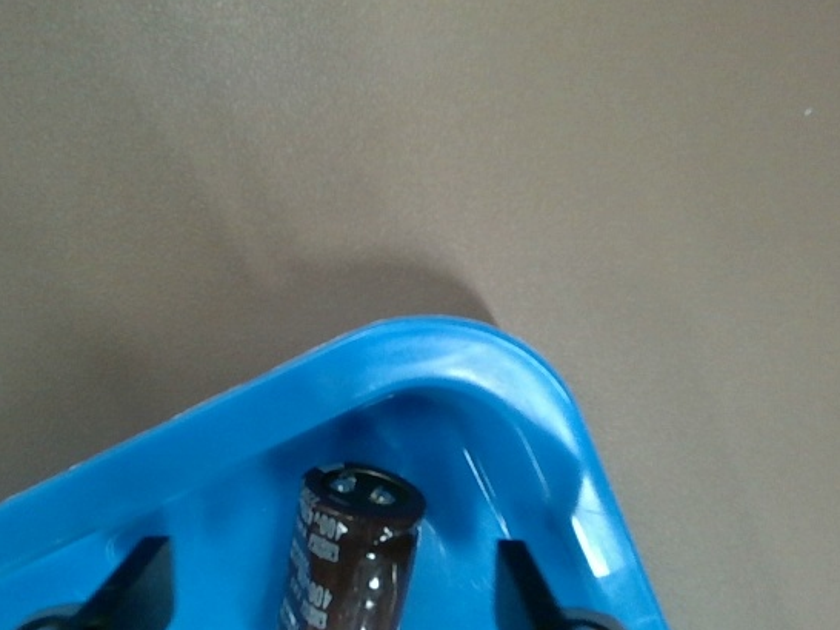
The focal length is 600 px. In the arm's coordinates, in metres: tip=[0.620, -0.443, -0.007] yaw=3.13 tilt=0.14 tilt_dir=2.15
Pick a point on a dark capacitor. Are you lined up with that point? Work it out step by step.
Dark capacitor: pixel (343, 590)
Spot straight below the gripper: (333, 575)
Error right in the picture: about 0.002 m
Error up in the picture: about 0.017 m (as if seen from straight overhead; perspective puts the point's pixel below the landing spot)
Picture right, in the arm's axes = (cos(yaw), sin(yaw)) = (cos(3.13), sin(3.13)) = (-1.000, 0.012)
Picture up, in the arm's axes = (-sin(yaw), cos(yaw)) = (-0.012, -1.000)
Move = error right * picture right + error up * picture up = 0.002 * (-1.000, 0.012) + 0.017 * (-0.012, -1.000) = (-0.002, -0.017) m
New position = tip + move = (0.620, -0.443) + (-0.002, -0.017) = (0.618, -0.460) m
Length of the move = sqrt((-0.002)^2 + (-0.017)^2) = 0.017 m
Lined up (within 0.02 m)? 0.017 < 0.02, so yes
